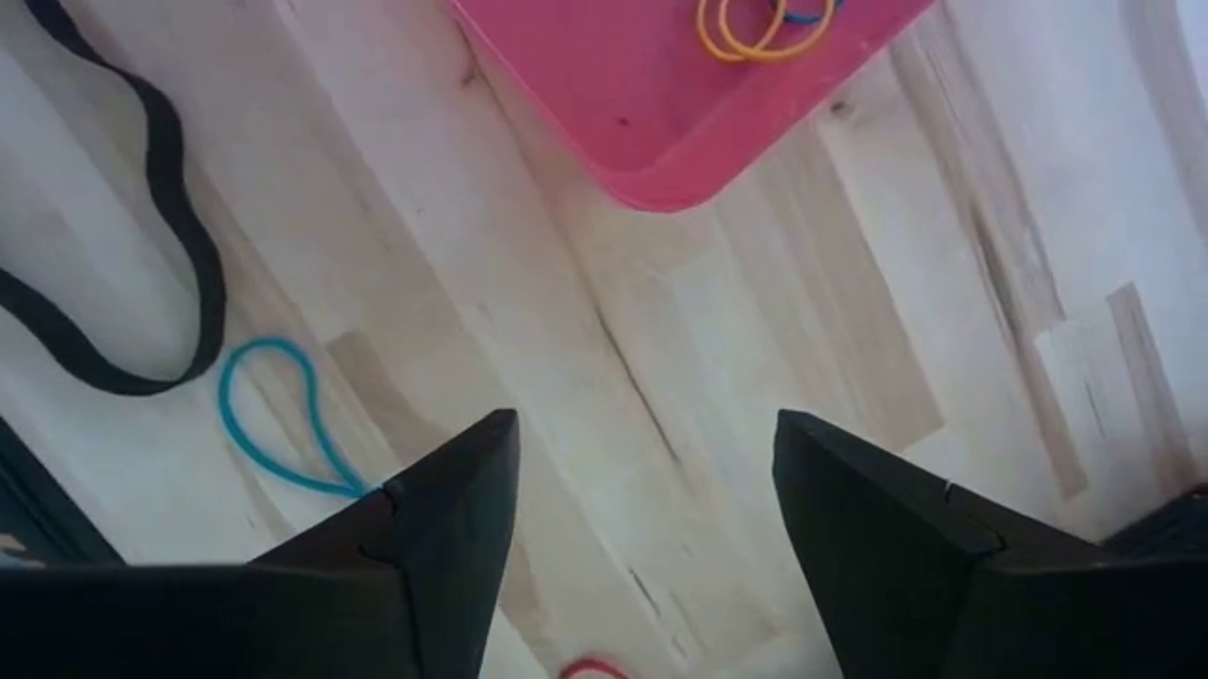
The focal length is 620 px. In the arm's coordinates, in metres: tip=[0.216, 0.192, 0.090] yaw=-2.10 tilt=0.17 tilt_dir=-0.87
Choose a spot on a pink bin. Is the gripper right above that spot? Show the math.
Pink bin: at (669, 115)
Going straight down, the gripper lands at: (614, 334)
Error right in the picture ~ 0.018 m
Error up in the picture ~ 0.071 m
Picture right, in the arm's axes = (cos(yaw), sin(yaw)) = (cos(-2.10), sin(-2.10)) = (-0.505, -0.863)
Picture up, in the arm's axes = (-sin(yaw), cos(yaw)) = (0.863, -0.505)
Move = error right * picture right + error up * picture up = 0.018 * (-0.505, -0.863) + 0.071 * (0.863, -0.505) = (0.052, -0.051) m
New position = tip + move = (0.216, 0.192) + (0.052, -0.051) = (0.268, 0.141) m
Length of the move = sqrt(0.052**2 + (-0.051)**2) = 0.073 m
Lined up (within 0.02 m)? 0.073 >= 0.02, so no
